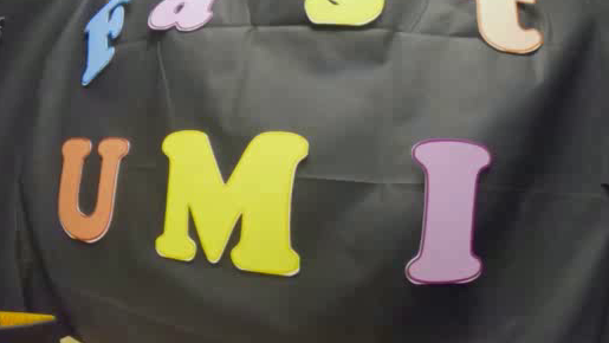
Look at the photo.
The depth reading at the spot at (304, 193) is 73 centimetres.
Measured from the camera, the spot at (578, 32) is 72 centimetres away.
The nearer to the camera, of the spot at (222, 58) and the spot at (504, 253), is the spot at (504, 253).
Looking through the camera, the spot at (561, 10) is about 74 centimetres away.
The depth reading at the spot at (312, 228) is 72 centimetres.
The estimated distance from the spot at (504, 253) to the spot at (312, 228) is 40 centimetres.
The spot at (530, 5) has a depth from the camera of 75 centimetres.
